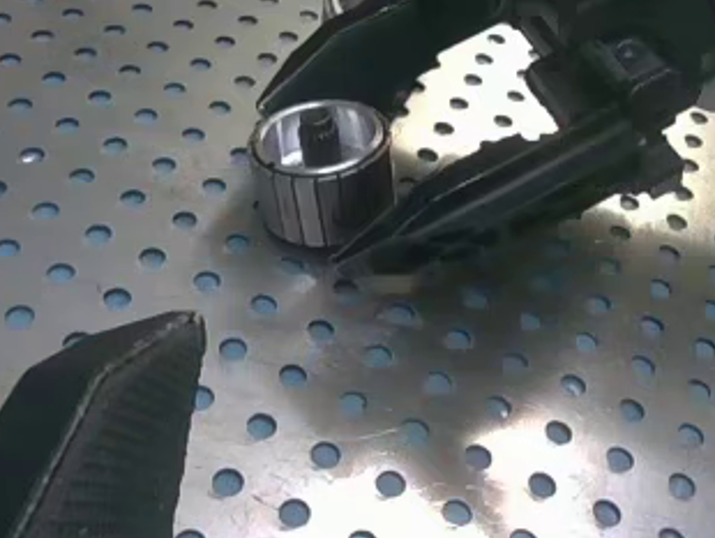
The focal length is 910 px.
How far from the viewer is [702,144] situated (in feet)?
0.975

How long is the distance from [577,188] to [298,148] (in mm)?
72

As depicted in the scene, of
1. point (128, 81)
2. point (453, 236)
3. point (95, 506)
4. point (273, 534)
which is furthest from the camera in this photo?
point (128, 81)

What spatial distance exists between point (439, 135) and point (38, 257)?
4.91 inches

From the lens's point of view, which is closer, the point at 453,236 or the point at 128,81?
the point at 453,236

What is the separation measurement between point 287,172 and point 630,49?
0.086 m

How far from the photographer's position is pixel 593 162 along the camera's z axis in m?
0.210

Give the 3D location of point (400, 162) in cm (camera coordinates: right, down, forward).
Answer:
(1.3, -3.2, 27.3)

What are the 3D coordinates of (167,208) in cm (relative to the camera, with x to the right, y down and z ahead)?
(-5.0, -1.6, 24.5)

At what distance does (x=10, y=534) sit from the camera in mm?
63

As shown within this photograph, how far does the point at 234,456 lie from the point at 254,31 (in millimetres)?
163

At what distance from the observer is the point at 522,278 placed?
0.799ft

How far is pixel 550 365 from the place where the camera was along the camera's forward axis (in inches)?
8.77

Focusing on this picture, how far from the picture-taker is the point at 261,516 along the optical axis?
188 millimetres

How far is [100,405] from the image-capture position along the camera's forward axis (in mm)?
78

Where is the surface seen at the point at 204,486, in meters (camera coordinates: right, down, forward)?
(-0.032, 0.045, 0.191)

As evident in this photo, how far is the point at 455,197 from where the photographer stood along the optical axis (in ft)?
0.696

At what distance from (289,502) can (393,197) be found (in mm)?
103

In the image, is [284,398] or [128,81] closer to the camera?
[284,398]

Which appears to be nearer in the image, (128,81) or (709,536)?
(709,536)

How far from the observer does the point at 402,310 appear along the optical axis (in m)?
0.230

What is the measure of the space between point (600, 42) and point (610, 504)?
0.106 metres

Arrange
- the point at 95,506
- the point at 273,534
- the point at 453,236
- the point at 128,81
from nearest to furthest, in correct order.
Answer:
the point at 95,506, the point at 273,534, the point at 453,236, the point at 128,81
